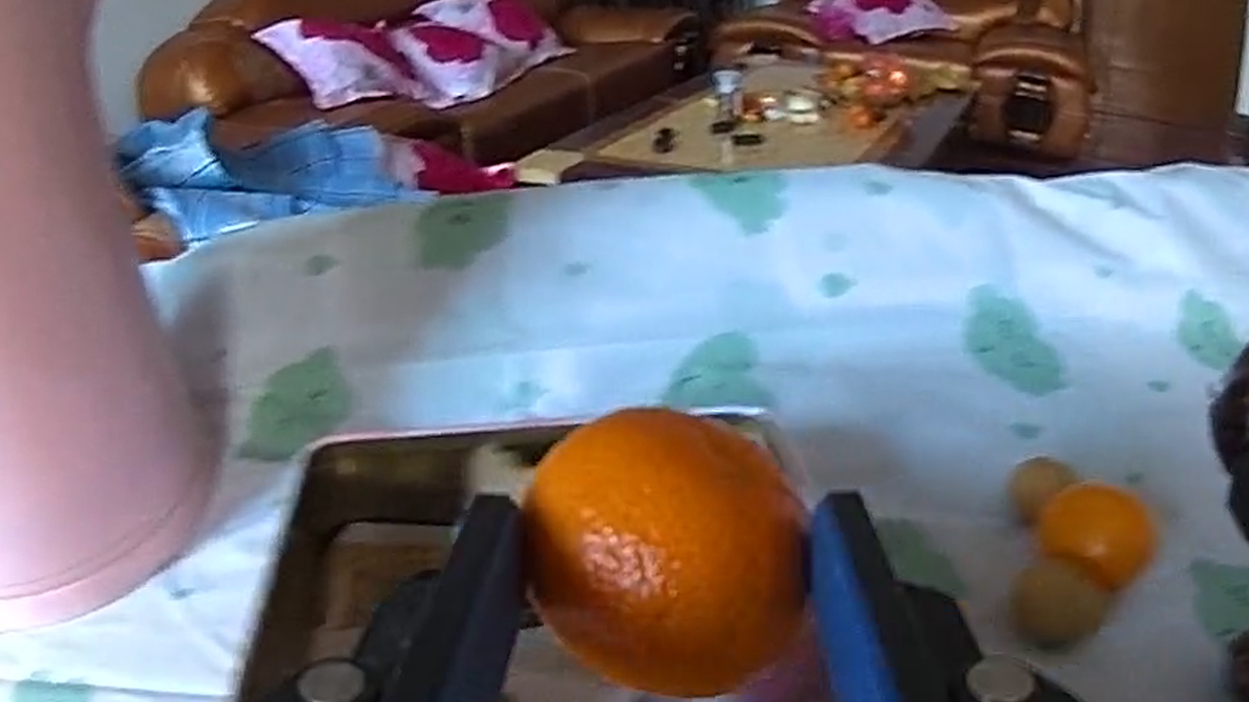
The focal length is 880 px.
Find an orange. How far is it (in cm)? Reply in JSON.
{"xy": [668, 551], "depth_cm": 11.1}
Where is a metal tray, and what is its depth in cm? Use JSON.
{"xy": [292, 536], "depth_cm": 22.6}
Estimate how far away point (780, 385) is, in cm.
36.4
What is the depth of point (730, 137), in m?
1.87
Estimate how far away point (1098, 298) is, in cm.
40.1
